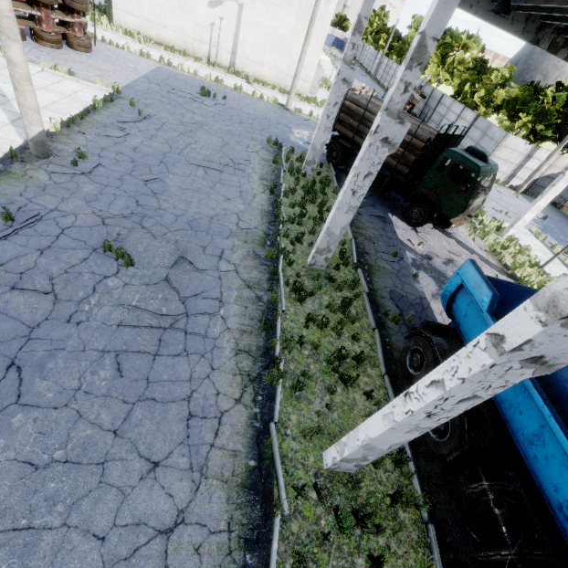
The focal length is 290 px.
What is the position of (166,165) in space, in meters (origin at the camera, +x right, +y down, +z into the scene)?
(-4.65, -4.69, 11.64)

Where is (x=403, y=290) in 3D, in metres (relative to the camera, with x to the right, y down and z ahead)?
(4.36, 0.26, 10.66)

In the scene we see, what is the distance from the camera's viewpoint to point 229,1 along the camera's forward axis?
2237cm

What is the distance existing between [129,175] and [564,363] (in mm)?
12103

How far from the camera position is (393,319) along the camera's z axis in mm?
9086

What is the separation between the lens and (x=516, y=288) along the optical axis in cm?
707

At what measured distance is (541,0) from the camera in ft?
27.5

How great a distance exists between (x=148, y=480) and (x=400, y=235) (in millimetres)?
13013

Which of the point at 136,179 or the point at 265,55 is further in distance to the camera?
the point at 265,55

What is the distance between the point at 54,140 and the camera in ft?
34.5

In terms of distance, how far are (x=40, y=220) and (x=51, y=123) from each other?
541 cm

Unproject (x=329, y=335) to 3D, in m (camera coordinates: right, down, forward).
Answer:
(1.26, 1.44, 8.10)

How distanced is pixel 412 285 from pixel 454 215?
4.59 m

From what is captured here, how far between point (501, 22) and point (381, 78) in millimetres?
53935

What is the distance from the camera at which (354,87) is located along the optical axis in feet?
134

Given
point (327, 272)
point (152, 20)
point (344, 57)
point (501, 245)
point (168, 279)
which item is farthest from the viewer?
point (152, 20)

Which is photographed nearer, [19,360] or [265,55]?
[19,360]

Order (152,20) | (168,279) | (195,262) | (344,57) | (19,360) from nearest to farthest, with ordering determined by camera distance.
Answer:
(19,360), (168,279), (195,262), (344,57), (152,20)

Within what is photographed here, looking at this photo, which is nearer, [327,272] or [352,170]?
[352,170]

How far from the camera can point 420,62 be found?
19.7 ft

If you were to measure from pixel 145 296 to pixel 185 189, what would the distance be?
5345 millimetres

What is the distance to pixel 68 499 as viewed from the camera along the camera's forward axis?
14.3 ft

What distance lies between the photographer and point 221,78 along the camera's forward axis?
851 inches
